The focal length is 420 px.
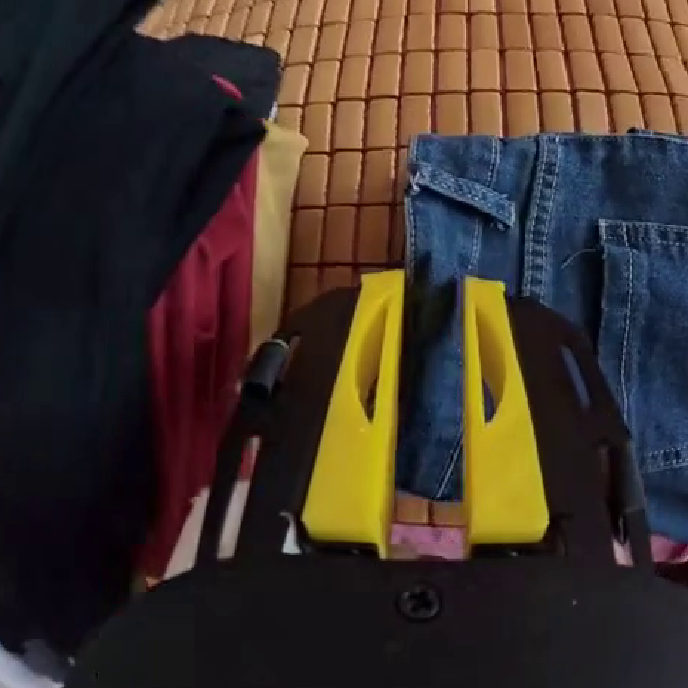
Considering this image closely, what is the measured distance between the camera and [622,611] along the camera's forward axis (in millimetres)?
43

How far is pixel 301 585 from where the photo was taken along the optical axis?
0.06 metres

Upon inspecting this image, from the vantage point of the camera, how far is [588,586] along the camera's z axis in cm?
4.7

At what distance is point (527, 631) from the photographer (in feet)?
0.15

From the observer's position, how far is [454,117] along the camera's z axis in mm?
291

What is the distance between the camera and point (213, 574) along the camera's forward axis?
5.9 cm

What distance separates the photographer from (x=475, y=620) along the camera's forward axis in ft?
0.16

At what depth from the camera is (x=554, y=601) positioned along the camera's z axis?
47mm
